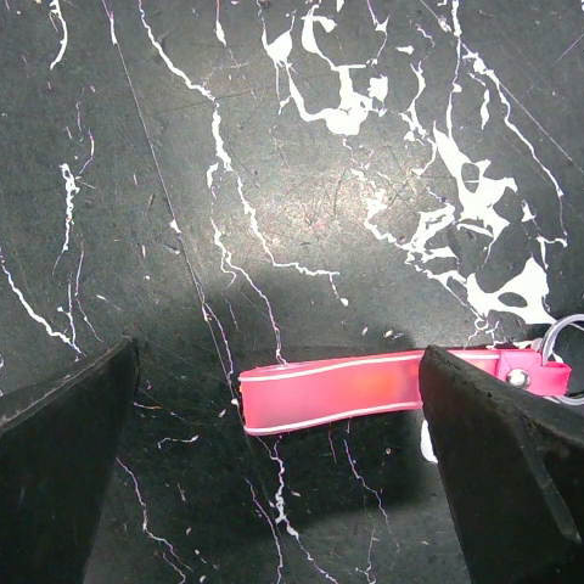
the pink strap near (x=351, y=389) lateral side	right
